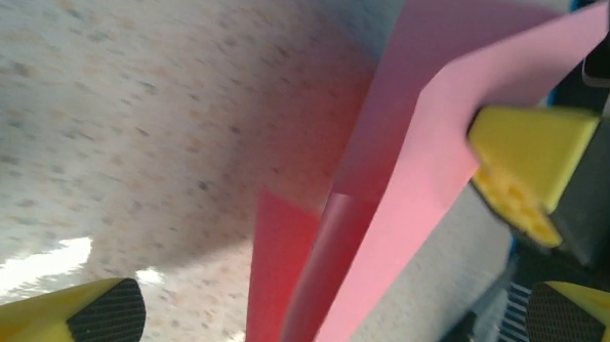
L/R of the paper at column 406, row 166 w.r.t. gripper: right
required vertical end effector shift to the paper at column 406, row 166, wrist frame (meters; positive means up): +0.010
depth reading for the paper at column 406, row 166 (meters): 0.131
